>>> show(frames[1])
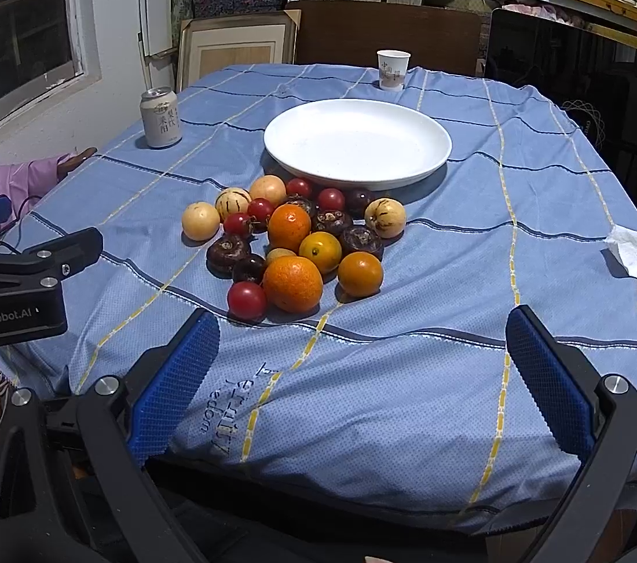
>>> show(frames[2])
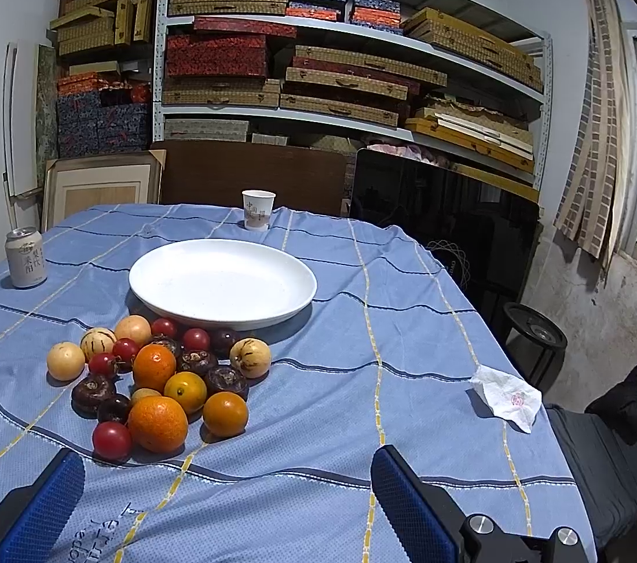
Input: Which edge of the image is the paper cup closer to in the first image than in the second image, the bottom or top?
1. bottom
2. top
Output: 2
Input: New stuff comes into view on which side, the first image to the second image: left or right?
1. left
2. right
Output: 2
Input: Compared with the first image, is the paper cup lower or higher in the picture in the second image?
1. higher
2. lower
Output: 2
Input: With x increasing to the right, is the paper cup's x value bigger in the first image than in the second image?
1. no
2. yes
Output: 2
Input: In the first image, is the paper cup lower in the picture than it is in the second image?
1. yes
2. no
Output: 2
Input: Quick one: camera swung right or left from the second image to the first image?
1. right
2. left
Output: 2
